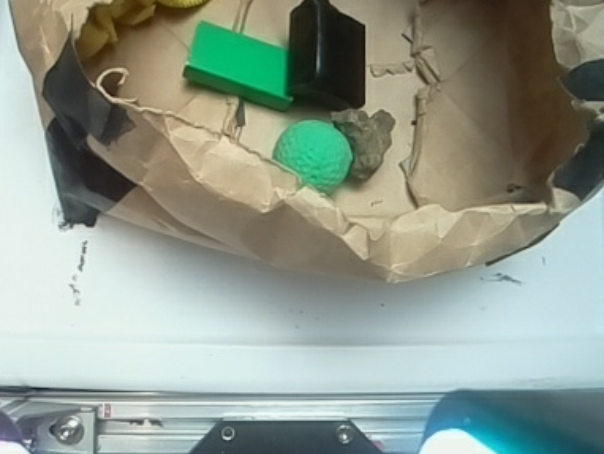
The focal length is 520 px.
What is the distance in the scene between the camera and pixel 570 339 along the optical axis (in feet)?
0.99

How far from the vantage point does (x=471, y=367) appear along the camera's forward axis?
293mm

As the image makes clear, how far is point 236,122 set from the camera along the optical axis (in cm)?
29.7

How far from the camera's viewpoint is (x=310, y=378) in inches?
11.01

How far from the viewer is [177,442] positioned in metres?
0.27

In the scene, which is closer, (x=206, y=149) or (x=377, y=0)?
(x=206, y=149)

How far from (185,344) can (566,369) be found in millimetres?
209

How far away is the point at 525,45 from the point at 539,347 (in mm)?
165

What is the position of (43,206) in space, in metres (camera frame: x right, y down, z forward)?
(-0.142, -0.012, 0.272)

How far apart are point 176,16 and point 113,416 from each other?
0.755 ft

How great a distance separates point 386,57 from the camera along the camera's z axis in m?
0.32

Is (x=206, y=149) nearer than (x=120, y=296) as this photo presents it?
Yes

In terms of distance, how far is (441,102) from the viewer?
12.40 inches

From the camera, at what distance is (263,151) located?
0.976 ft

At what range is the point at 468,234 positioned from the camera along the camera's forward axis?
19.7 centimetres

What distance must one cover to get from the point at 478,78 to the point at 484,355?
156mm

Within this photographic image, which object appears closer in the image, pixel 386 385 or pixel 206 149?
pixel 206 149

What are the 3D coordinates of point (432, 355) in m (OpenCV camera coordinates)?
(0.071, 0.069, 0.291)

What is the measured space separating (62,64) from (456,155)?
21.9 centimetres

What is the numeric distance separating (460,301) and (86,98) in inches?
8.64

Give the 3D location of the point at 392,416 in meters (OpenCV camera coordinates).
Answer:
(0.050, 0.102, 0.287)
